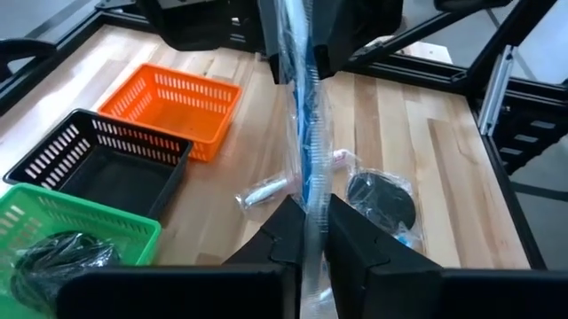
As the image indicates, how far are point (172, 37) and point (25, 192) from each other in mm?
246

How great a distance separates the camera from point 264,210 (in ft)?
1.204

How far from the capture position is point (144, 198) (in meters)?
0.351

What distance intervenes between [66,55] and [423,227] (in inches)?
25.21

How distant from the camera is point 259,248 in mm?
66

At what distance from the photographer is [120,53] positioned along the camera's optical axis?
534mm

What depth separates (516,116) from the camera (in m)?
0.623

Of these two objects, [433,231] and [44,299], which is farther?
[433,231]

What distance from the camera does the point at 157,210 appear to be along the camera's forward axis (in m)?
0.313

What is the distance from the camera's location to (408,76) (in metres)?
0.602

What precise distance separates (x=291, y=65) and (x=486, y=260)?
40.3cm

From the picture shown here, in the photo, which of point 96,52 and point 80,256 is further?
point 96,52

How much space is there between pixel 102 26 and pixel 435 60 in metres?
0.730

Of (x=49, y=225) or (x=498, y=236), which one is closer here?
(x=49, y=225)

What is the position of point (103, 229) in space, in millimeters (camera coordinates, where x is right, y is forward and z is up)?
(-195, 304, -71)

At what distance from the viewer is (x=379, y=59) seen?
0.620 m

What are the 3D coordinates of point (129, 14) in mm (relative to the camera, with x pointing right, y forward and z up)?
(-326, 592, 307)

